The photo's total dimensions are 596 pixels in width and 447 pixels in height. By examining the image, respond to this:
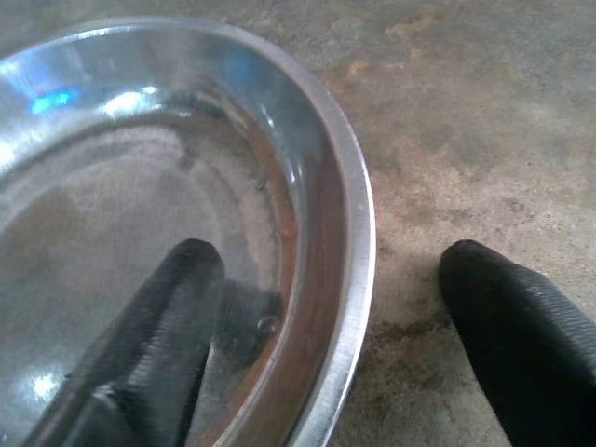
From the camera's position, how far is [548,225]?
11.1 cm

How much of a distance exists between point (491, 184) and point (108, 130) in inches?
5.73

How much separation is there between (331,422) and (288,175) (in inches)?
3.10

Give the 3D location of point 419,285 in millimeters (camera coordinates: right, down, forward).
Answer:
(34, 18, 106)

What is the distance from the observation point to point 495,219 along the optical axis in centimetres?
11.4

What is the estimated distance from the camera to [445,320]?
101 millimetres

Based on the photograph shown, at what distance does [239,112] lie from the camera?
0.14 m

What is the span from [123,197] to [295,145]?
69 millimetres

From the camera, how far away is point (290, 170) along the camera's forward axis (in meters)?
0.12

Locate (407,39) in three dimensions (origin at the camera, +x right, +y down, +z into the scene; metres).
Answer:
(0.047, -0.078, 0.163)

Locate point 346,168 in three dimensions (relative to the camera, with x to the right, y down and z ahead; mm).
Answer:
(12, -13, 95)

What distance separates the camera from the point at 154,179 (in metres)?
0.14

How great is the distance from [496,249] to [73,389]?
0.350ft

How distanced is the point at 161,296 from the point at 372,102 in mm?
111

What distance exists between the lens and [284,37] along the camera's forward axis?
179 millimetres

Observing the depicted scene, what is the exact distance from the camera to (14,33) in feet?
0.72

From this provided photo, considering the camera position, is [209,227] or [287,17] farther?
[287,17]

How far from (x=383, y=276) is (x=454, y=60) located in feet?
0.32

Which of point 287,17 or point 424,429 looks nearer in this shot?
point 424,429

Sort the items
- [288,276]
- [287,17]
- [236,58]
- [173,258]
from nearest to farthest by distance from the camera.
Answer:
1. [173,258]
2. [288,276]
3. [236,58]
4. [287,17]

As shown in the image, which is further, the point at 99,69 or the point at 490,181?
the point at 99,69

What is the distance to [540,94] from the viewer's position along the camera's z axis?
0.446 ft

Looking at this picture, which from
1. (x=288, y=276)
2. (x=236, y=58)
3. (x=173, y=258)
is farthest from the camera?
(x=236, y=58)
